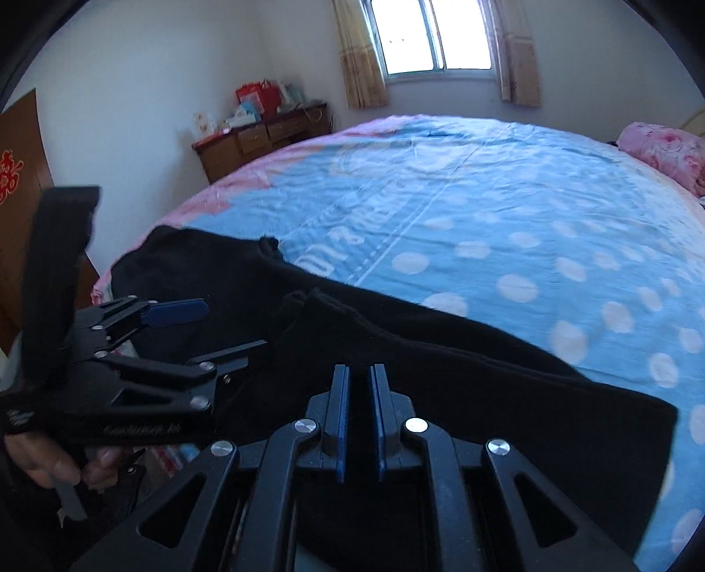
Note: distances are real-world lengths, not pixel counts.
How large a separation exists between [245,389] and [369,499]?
0.093 meters

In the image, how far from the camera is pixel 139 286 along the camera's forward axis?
10.02 inches

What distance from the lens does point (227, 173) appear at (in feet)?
5.764

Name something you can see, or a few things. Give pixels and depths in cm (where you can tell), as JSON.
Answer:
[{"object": "window", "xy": [432, 34]}, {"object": "pants", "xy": [440, 374], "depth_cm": 12.2}, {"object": "bed", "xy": [506, 198], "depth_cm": 28.7}, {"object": "dresser", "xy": [260, 136], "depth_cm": 166.0}]

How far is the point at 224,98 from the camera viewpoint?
5.610ft

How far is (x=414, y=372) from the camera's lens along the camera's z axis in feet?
0.414

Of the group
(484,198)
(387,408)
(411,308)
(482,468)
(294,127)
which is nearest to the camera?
(482,468)

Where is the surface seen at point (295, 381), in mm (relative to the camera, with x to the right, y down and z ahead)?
(-32, 43, 142)

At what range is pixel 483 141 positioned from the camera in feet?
1.817

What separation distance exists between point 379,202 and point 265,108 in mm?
2395

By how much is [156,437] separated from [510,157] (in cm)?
63.2

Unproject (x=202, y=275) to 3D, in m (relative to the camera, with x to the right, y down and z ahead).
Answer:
(-0.157, -0.029, 0.247)

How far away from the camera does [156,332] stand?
20.0 cm

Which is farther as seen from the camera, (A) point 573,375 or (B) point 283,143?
(B) point 283,143

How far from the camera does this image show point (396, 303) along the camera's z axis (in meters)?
0.166

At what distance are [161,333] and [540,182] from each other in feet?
1.695

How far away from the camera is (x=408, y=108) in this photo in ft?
6.074

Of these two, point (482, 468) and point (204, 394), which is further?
point (204, 394)
